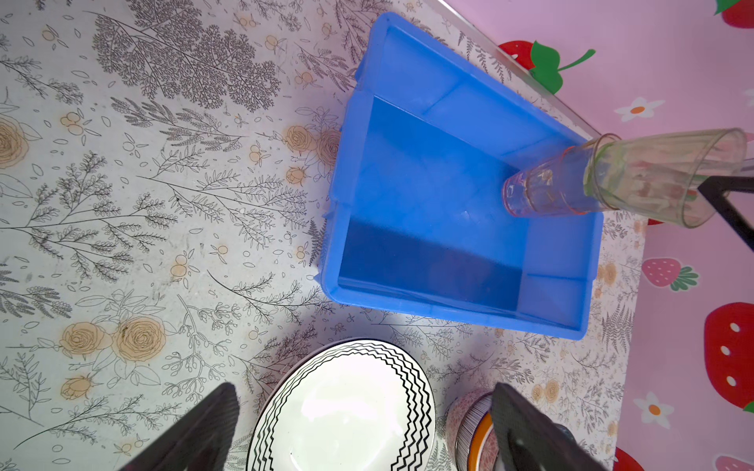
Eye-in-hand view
gripper-frame in-plane fingertip move to the plate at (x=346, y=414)	left by 2.1 cm; down by 21.4 cm
required lateral move for the blue bin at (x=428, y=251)	right
the plate forward offset from the gripper tips along the gripper's axis	13.3 cm
